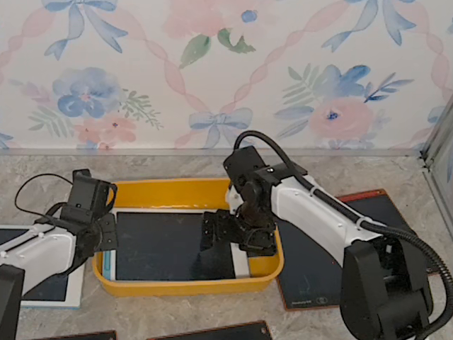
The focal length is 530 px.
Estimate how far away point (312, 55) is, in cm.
106.7
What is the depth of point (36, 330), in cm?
95.4
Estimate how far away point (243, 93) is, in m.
1.15
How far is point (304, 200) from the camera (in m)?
0.74
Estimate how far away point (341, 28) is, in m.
1.03
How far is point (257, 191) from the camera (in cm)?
80.5
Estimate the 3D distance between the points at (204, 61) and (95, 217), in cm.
45.1
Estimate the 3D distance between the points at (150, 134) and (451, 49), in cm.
64.3
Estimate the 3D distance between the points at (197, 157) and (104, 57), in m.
0.32
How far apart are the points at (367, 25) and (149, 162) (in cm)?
52.5
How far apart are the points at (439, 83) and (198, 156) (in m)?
0.53
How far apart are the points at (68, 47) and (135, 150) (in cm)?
30.0
